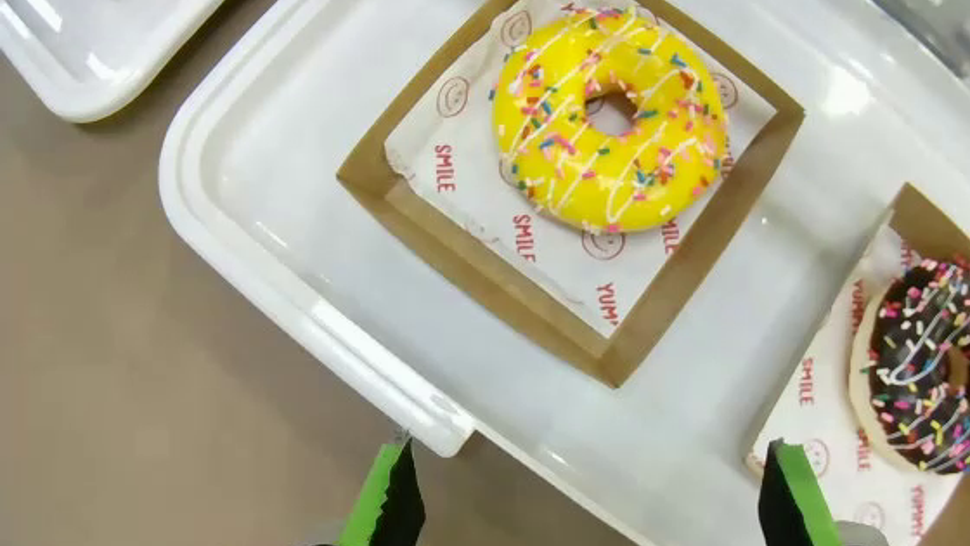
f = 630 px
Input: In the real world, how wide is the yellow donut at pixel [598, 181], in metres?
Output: 0.088 metres
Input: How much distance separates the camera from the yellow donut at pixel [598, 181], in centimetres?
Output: 22.5 centimetres
